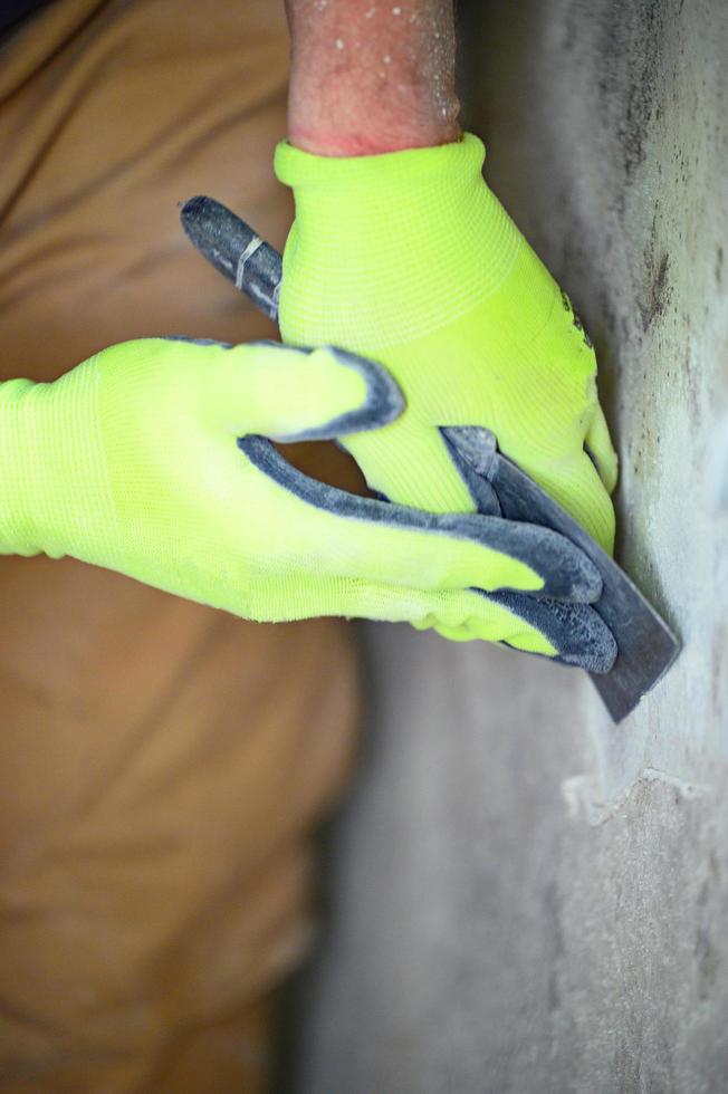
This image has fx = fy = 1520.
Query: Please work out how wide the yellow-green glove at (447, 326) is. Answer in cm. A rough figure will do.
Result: 9 cm.
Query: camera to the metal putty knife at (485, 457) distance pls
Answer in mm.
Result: 527 mm.
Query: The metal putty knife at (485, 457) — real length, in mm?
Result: 234 mm.
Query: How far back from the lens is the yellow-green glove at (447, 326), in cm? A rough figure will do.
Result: 51 cm.
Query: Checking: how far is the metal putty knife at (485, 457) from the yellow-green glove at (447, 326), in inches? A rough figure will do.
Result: 2 in.
